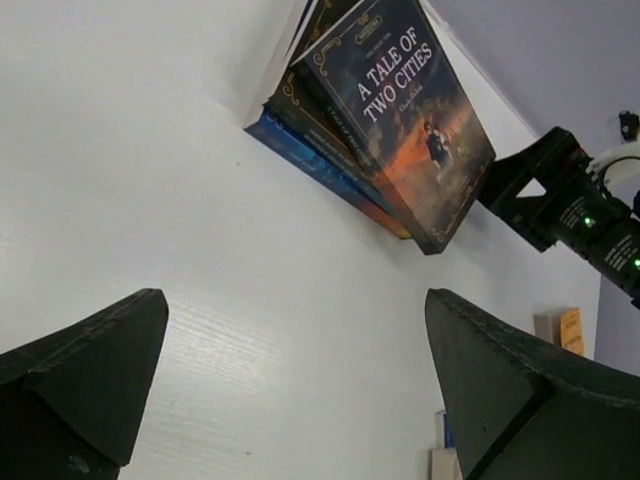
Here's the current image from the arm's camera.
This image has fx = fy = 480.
| farther from lens, the surface at (209, 456) or the surface at (389, 331) | the surface at (389, 331) |
| the surface at (0, 370) distance from viewpoint | 8.4 centimetres |
| distance from camera to the surface at (327, 407) | 41.6 centimetres |
| depth excess of the surface at (401, 302) over the surface at (128, 371) | 37.1 centimetres |
| the surface at (77, 177) z distance from camera | 30.8 centimetres |
| spatial distance the surface at (401, 302) to the surface at (77, 177) | 32.2 centimetres |
| the surface at (209, 456) / the surface at (128, 371) distance | 25.5 centimetres |
